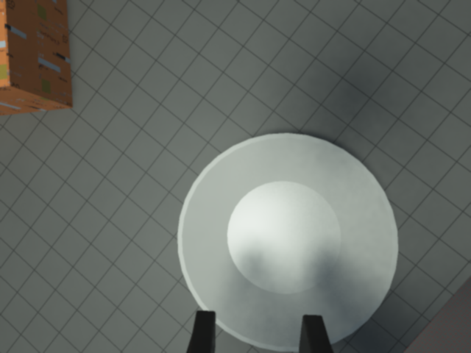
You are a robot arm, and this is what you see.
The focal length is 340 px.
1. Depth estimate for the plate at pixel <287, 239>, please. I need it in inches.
Approximately 9.3 inches.
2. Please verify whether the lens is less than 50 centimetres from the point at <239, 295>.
yep
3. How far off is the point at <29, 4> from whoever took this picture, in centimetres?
The camera is 22.4 centimetres from the point at <29, 4>.
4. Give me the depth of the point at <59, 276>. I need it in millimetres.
About 264 millimetres.
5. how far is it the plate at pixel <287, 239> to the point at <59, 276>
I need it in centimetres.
I'd say 17.9 centimetres.
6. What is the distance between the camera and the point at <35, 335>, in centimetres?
Maybe 26.6 centimetres.
